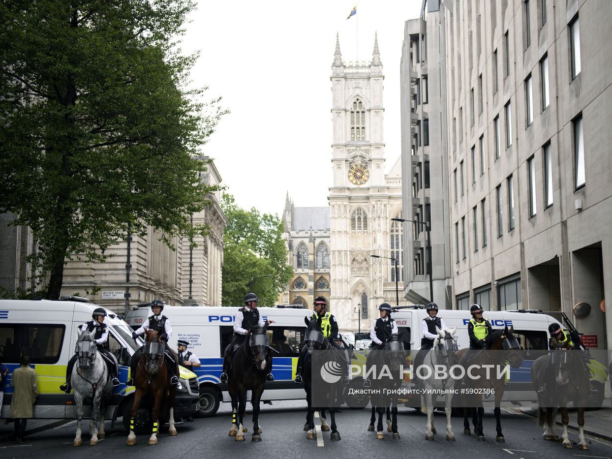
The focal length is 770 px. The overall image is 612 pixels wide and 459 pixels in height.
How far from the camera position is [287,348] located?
66.2 ft

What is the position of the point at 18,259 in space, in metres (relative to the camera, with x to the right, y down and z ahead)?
(-10.40, 1.09, 28.06)

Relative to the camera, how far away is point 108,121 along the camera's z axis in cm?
2342

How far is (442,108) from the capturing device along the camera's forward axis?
2057 inches

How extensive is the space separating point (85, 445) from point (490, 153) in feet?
88.7

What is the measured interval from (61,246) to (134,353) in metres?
7.73

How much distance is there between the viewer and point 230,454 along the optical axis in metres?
11.7

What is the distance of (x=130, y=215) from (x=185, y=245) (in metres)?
45.7

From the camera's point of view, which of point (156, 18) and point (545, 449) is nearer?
point (545, 449)

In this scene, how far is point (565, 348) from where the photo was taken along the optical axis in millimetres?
13484

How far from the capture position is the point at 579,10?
23.4 meters

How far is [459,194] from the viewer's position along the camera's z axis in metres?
46.0

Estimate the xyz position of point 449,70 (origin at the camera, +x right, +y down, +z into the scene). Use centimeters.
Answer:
(901, -998, 4856)

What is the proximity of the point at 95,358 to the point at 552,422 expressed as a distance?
27.0 ft

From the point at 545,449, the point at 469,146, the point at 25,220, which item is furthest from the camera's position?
the point at 469,146

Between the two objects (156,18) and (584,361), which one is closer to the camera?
(584,361)

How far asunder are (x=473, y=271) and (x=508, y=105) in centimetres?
1064

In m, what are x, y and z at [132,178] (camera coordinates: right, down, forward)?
(-5.20, -1.53, 23.22)

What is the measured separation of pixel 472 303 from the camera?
42.1 metres

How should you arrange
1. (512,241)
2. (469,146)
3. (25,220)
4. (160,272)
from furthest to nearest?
(160,272), (469,146), (512,241), (25,220)

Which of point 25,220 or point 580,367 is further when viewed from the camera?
point 25,220

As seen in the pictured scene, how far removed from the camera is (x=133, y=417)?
538 inches

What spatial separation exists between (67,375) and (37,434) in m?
3.10
